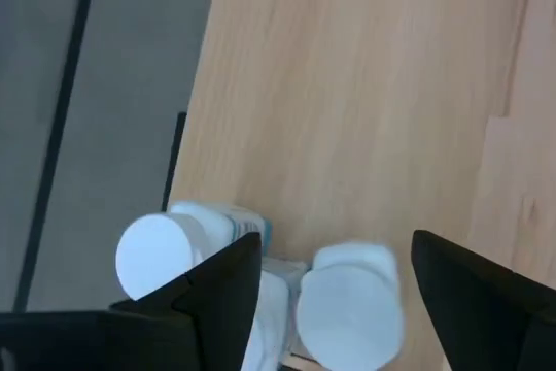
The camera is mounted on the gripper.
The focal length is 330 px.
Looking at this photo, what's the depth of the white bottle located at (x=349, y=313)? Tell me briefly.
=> 121 mm from the camera.
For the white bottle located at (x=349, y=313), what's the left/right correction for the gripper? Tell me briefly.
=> That's 6 mm to the right.
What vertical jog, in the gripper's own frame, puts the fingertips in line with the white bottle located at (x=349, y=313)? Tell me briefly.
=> 29 mm down in the wrist view.
